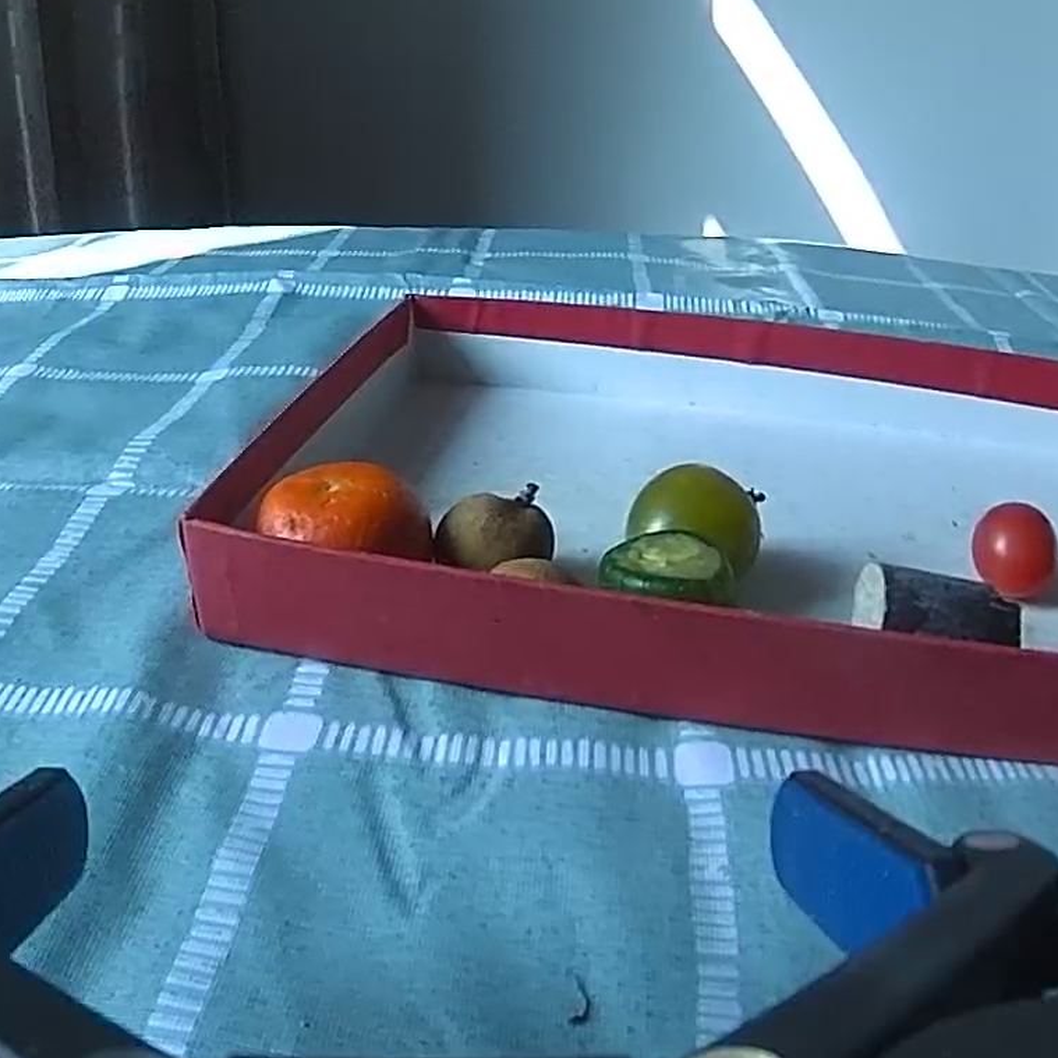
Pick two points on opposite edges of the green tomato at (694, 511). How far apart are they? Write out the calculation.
True size ≈ 3.3 cm
Endpoints: (641, 492), (760, 535)
Size in the image = √((760 - 641)² + (535 - 492)²) = 127 px
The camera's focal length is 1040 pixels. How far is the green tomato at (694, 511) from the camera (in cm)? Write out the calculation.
Depth = focal length × true size / size in the image = 1040 × 3.3 / 127 = 27.0 cm
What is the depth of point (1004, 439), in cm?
34.1
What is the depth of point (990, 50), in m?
0.884
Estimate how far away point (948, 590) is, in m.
0.207
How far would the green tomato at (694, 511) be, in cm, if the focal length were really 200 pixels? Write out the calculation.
Depth = focal length × true size / size in the image = 200 × 3.3 / 127 = 5.2 cm
